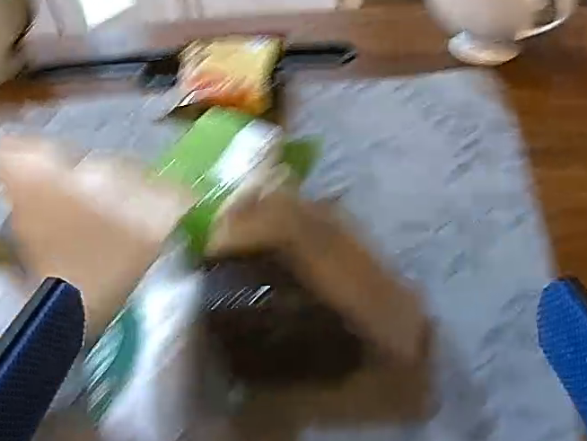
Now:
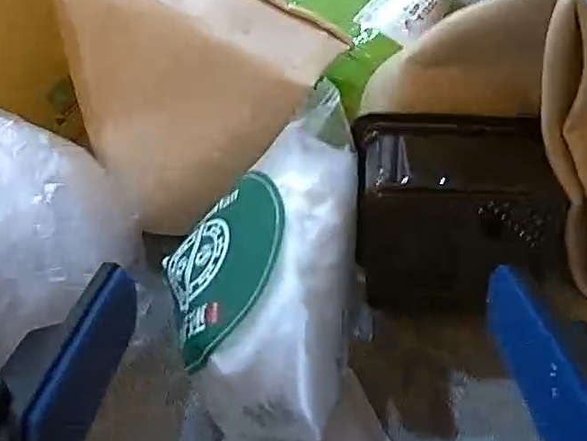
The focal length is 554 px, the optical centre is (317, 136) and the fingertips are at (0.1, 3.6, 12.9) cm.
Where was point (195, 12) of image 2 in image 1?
[86, 190]
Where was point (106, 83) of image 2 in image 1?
[34, 240]
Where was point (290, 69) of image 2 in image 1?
[147, 230]
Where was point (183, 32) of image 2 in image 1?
[79, 204]
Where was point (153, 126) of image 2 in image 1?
[69, 270]
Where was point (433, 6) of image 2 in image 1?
[267, 156]
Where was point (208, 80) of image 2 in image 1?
[98, 239]
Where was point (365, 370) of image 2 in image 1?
[238, 427]
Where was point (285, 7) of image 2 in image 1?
[149, 180]
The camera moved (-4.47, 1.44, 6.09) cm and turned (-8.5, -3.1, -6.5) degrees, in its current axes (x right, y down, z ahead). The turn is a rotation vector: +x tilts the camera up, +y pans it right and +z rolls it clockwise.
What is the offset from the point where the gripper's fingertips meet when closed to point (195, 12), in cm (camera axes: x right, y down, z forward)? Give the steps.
In image 1: (86, 190)
Lens distortion: too large to triangulate
Depth by eye ~ 15.1 cm
Right of the camera ~ -3.5 cm
Down from the camera ~ -3.5 cm
Offset = (right, down, depth) - fingertips = (-3.5, -3.5, 15.1) - (0.1, 3.6, 12.9) = (-3.6, -7.1, 2.2) cm
Is that point where the fingertips would close? no
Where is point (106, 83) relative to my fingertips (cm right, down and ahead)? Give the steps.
In image 1: (34, 240)
Lens distortion: too large to triangulate
Depth by eye ~ 16.3 cm
Right of the camera ~ -6.6 cm
Down from the camera ~ -1.7 cm
Offset = (right, down, depth) - fingertips = (-6.6, -1.7, 16.3) - (0.1, 3.6, 12.9) = (-6.7, -5.3, 3.4) cm
Is that point where the fingertips would close? no
